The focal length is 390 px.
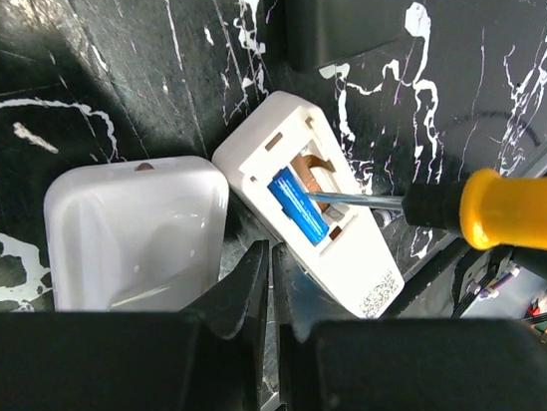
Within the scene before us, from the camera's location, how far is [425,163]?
0.218 m

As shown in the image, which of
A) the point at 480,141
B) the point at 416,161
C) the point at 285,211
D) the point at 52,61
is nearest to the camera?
the point at 52,61

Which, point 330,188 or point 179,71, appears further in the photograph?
point 330,188

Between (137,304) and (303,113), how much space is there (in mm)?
73

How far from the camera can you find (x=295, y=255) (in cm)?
14.6

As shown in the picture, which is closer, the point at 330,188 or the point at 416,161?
the point at 330,188

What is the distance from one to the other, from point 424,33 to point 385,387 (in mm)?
170

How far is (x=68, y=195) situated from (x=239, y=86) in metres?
0.059

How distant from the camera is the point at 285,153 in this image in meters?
0.121

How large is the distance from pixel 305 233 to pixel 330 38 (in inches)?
2.62

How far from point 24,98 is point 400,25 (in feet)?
0.373

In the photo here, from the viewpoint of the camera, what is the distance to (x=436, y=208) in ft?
0.313

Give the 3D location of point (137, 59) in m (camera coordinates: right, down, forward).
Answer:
(-0.035, -0.037, 0.098)

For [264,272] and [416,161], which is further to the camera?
[416,161]

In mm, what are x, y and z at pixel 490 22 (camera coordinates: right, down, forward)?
(111, -93, 193)

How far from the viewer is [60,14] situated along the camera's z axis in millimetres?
84

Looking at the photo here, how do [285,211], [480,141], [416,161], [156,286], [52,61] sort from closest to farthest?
[52,61], [156,286], [285,211], [416,161], [480,141]

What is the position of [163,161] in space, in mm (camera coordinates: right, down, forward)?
(-31, -12, 109)

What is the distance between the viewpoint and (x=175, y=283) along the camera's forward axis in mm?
113

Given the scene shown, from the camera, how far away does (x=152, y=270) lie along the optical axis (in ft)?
0.352

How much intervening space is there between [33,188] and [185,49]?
0.175ft

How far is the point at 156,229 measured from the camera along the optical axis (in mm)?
104

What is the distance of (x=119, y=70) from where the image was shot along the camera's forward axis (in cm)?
9.6
